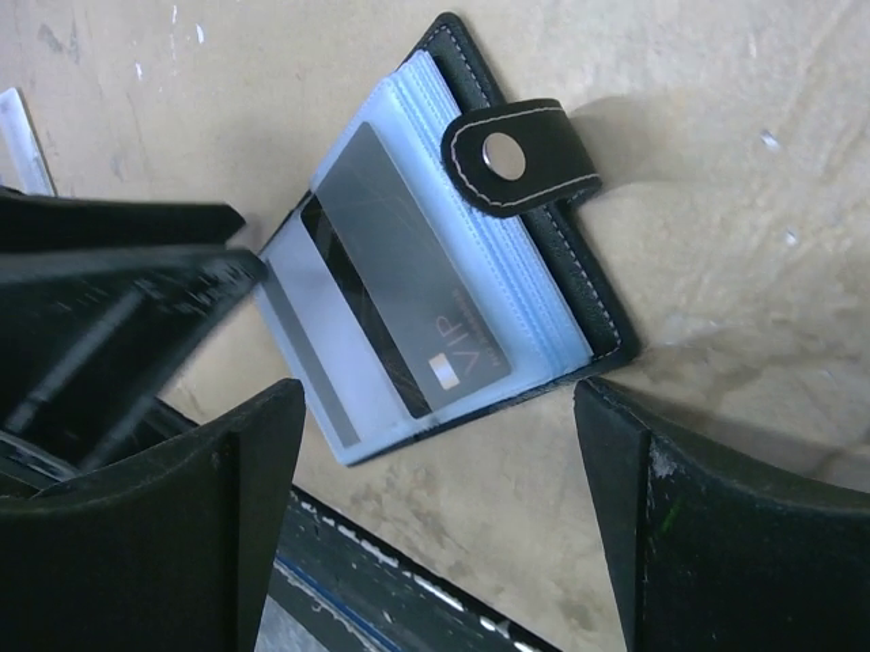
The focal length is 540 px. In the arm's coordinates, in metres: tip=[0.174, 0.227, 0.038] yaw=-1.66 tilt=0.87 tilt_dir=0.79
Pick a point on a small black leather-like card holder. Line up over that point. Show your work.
Small black leather-like card holder: at (449, 300)
Where the gripper would land: (478, 370)
Error right in the image ≈ -0.010 m
Error up in the image ≈ 0.020 m
Image right, in the arm's axes = (cos(yaw), sin(yaw)) = (cos(-1.66), sin(-1.66)) = (-0.089, -0.996)
Image up, in the arm's axes = (-sin(yaw), cos(yaw)) = (0.996, -0.089)
Move = error right × image right + error up × image up = -0.010 × (-0.089, -0.996) + 0.020 × (0.996, -0.089) = (0.021, 0.008) m
Target = tip + move = (0.174, 0.227) + (0.021, 0.008) = (0.195, 0.235) m
Length of the move = √(0.021² + 0.008²) = 0.022 m
Lined up already (within 0.02 m)? 0.022 ≥ 0.02, so no
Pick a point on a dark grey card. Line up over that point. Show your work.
Dark grey card: at (409, 272)
Where the gripper would land: (478, 370)
Error right in the image ≈ -0.026 m
Error up in the image ≈ 0.026 m
Image right, in the arm's axes = (cos(yaw), sin(yaw)) = (cos(-1.66), sin(-1.66)) = (-0.089, -0.996)
Image up, in the arm's axes = (-sin(yaw), cos(yaw)) = (0.996, -0.089)
Move = error right × image right + error up × image up = -0.026 × (-0.089, -0.996) + 0.026 × (0.996, -0.089) = (0.028, 0.024) m
Target = tip + move = (0.174, 0.227) + (0.028, 0.024) = (0.202, 0.251) m
Length of the move = √(0.028² + 0.024²) = 0.037 m
Lined up already (within 0.02 m)? 0.037 ≥ 0.02, so no
